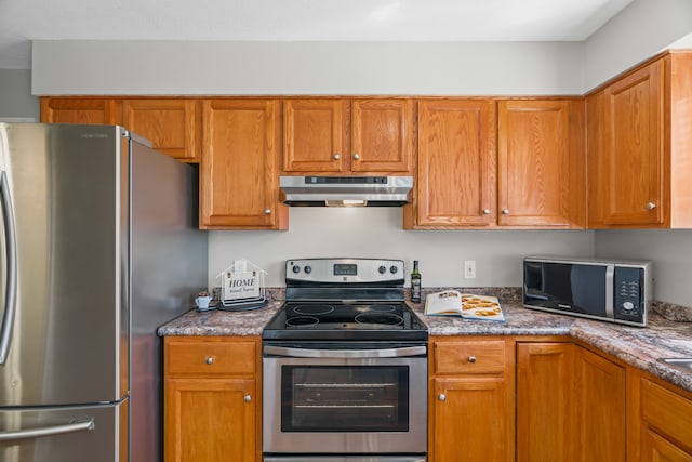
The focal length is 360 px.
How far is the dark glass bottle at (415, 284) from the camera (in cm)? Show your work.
Edge pixels: (416, 260), (415, 303)
Physical size: about 26.8 cm
Size in the image = sqrt((416 - 415)^2 + (303 - 260)^2) = 43 px
Distance = focal length * physical size / size in the image = 360 * 26.8 / 43 = 224.4 cm
